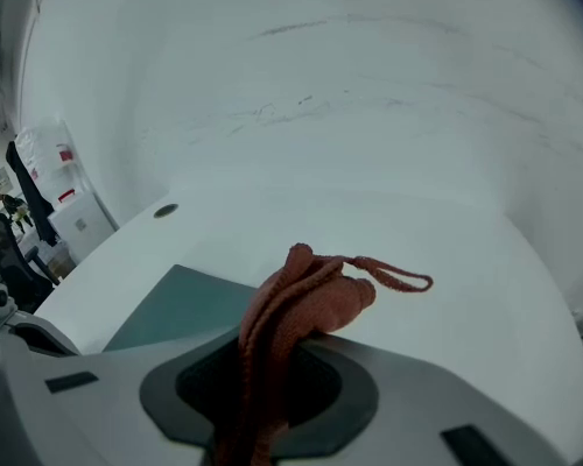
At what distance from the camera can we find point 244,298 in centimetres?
16.2

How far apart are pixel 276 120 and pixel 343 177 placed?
0.166 m

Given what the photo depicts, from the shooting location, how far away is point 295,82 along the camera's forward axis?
0.835 ft

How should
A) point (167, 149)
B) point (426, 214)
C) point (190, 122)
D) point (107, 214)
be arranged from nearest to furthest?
point (426, 214)
point (190, 122)
point (167, 149)
point (107, 214)

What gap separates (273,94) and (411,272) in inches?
13.73

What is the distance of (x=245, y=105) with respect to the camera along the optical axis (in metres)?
0.294

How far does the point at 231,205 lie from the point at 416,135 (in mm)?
366

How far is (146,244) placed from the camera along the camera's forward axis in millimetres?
272

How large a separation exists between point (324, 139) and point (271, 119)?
0.107 metres

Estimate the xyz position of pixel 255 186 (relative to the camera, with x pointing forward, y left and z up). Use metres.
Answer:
(0.396, 0.081, 0.108)

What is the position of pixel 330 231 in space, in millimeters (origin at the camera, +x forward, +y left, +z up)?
(253, -56, 3)

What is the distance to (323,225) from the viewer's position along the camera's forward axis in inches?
10.42

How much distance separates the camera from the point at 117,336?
11.8 centimetres

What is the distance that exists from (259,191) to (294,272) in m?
0.312

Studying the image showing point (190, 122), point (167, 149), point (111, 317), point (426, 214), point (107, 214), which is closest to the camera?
point (111, 317)

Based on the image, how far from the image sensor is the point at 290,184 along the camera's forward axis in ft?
1.226

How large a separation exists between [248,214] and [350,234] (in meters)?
0.174

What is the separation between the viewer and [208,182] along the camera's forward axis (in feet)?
1.384

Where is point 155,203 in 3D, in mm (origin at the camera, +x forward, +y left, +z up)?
(424, 393, 92)

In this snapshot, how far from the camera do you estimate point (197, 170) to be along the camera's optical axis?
0.410m

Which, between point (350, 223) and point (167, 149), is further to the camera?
point (167, 149)

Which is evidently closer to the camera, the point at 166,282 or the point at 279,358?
the point at 279,358

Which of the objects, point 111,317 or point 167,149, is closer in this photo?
point 111,317
